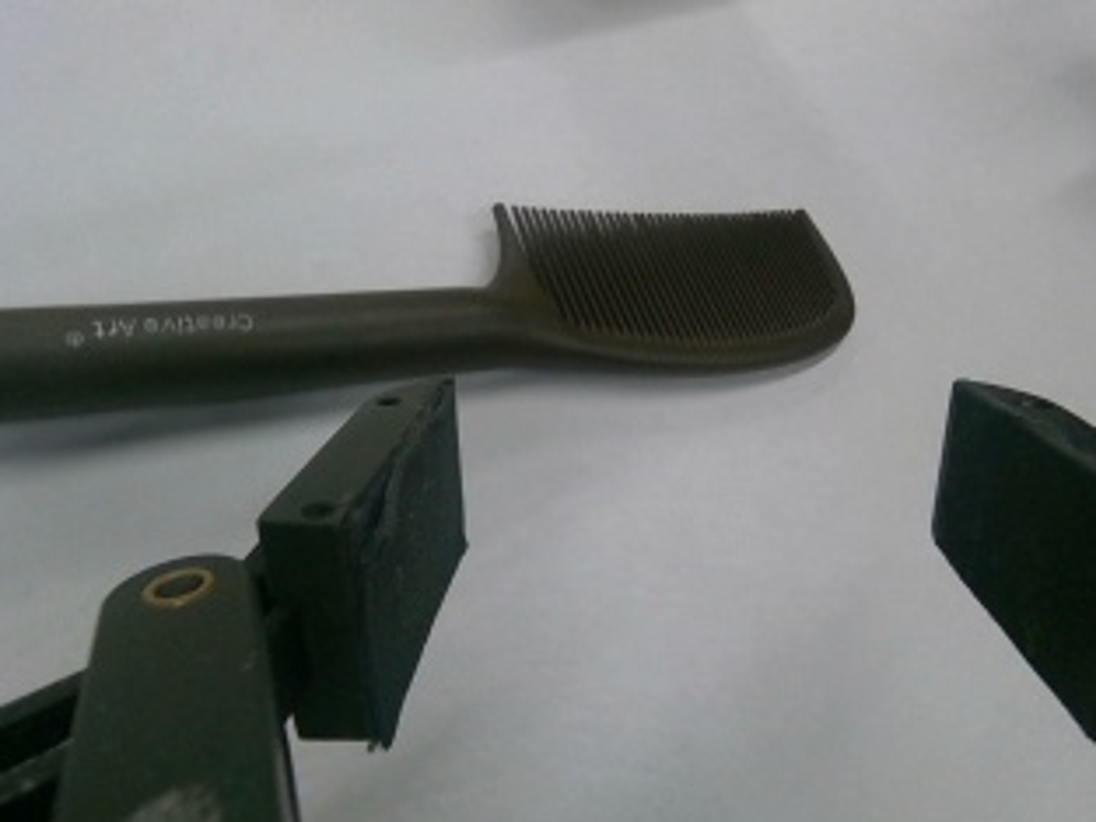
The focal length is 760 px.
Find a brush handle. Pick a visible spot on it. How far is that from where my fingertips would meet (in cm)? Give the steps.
Where the fingertips would meet: pixel (691, 433), depth ≈ 11.2 cm
Brush handle: pixel (68, 358), depth ≈ 12.4 cm
Forward = object depth - fingertip depth = 12.4 - 11.2 = 1.2 cm
Right of the fingertips ≈ -10.1 cm
Down from the fingertips ≈ -1.2 cm
Straight-line distance = √(forward² + right² + down²) = √(1.2² + (-10.1)² + (-1.2)²) = 10.2 cm
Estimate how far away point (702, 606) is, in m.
0.170
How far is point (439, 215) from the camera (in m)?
0.188
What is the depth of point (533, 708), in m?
0.147
